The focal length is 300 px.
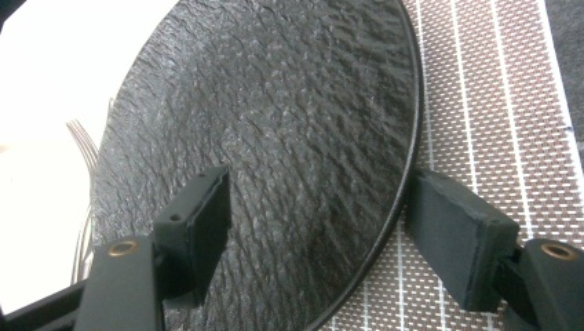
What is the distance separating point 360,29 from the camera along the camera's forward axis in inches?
4.55

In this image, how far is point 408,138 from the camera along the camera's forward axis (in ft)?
0.30

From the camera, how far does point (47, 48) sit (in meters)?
0.41

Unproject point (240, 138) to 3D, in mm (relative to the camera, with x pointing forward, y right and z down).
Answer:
(152, -26, -14)

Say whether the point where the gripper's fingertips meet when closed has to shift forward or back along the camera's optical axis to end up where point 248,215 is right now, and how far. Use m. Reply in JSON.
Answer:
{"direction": "forward", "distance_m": 0.025}

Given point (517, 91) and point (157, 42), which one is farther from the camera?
point (157, 42)

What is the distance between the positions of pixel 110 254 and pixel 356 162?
0.256 ft

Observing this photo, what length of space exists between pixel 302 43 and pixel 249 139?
0.05 meters

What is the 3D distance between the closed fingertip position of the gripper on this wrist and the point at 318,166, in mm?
11

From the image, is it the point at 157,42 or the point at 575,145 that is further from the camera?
the point at 157,42

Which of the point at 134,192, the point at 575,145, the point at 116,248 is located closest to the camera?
the point at 116,248

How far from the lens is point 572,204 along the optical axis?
0.279ft

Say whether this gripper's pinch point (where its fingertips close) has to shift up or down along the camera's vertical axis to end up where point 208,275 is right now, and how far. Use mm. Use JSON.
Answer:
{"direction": "down", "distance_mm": 21}

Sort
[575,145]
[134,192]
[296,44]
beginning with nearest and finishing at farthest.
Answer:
[575,145] < [296,44] < [134,192]

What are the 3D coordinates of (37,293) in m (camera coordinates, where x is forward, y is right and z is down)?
(0.258, -0.220, 0.110)

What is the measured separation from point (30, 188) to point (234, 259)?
0.32 metres

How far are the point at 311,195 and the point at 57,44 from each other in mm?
448

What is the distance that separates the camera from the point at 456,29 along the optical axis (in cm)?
11.4

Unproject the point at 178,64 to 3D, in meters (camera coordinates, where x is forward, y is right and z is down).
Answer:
(0.191, -0.072, -0.066)

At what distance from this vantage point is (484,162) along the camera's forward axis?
9.9 centimetres

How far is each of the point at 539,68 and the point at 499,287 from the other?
0.08 meters

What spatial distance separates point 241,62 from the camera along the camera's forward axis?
162 millimetres

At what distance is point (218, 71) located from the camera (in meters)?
0.17

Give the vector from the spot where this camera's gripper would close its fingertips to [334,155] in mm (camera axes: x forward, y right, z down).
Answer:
(2, 7, -13)

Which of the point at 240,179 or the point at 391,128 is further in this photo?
the point at 240,179

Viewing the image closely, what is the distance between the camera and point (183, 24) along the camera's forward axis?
0.19 metres
